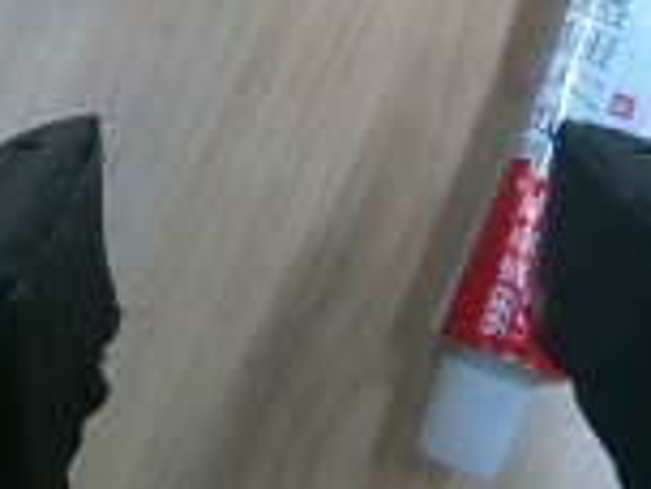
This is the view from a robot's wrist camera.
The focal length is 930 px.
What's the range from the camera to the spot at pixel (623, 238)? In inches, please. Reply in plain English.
Somewhere near 3.5 in.

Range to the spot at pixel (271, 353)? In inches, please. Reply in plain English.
Close to 6.5 in.

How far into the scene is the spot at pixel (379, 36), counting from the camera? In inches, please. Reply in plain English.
6.4 in or so.

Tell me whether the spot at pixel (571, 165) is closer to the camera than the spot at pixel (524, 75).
yes

